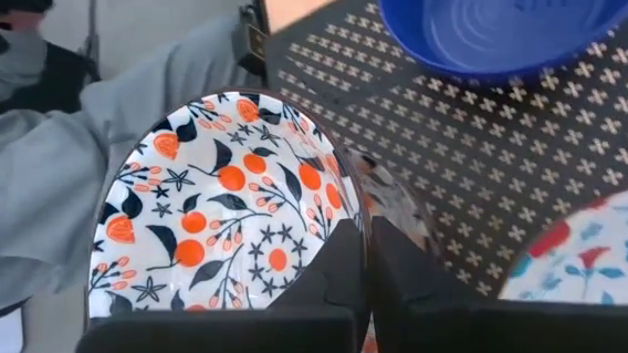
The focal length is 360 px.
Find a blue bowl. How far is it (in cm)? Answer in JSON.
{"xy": [489, 26], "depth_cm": 20.2}
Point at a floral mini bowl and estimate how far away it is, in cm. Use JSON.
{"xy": [233, 193], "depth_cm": 16.2}
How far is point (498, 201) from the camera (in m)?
0.191
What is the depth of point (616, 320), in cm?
3.4
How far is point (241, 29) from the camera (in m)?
0.425
